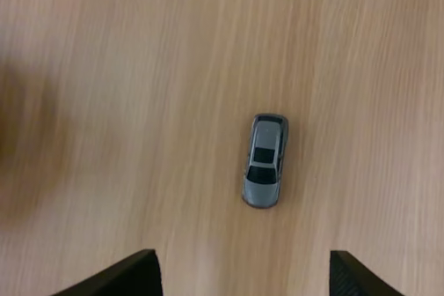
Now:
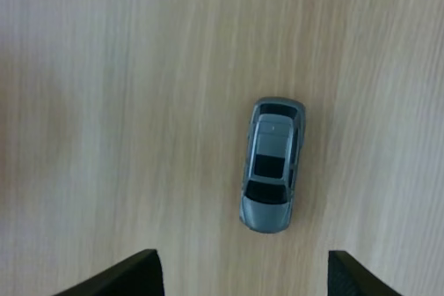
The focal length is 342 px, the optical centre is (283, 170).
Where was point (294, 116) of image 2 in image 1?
[280, 123]
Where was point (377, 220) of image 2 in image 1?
[341, 202]
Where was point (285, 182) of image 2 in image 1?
[275, 167]
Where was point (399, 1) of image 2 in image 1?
[347, 55]
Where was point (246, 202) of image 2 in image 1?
[247, 183]
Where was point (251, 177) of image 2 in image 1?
[251, 163]
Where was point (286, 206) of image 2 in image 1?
[275, 185]
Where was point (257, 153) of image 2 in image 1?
[256, 146]
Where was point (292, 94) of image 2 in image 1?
[279, 112]
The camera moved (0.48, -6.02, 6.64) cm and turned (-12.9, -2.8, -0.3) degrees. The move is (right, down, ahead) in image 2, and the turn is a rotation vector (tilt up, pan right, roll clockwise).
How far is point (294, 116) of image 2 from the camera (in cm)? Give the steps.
Same point in image 1: (280, 123)
Lens distortion: small
With the camera's turn undone = (280, 123) rotated by (12.9, 2.8, 0.3) degrees = (298, 41)
Parallax in y = 41 - 116 = -75 px
Pixels from centre = 41 - 170 = -129 px
Depth = (focal length * move down - pixels from centre * move ahead) / parallax = (342 * (-6.02) - (-129) * 6.64) / (-75) = (-2058.84 - (-856.56)) / (-75) = -1202.28 / (-75) = 16.0 cm
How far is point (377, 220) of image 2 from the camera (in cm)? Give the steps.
Same point in image 1: (341, 202)
Lens distortion: small
With the camera's turn undone = (341, 202) rotated by (12.9, 2.8, 0.3) degrees = (359, 125)
Parallax in y = 125 - 220 = -95 px
Pixels from centre = 125 - 170 = -45 px
Depth = (focal length * move down - pixels from centre * move ahead) / parallax = (342 * (-6.02) - (-45) * 6.64) / (-95) = (-2058.84 - (-298.8)) / (-95) = -1760.04 / (-95) = 18.5 cm
